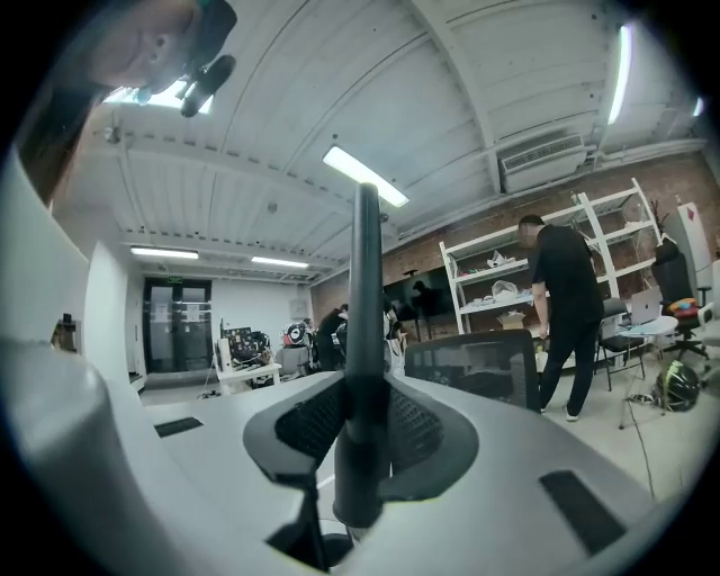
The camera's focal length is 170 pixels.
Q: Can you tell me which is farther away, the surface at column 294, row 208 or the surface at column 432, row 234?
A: surface at column 432, row 234
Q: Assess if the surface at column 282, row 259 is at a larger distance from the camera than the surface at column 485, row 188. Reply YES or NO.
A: YES
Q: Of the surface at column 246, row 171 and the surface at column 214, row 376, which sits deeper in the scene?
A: surface at column 214, row 376
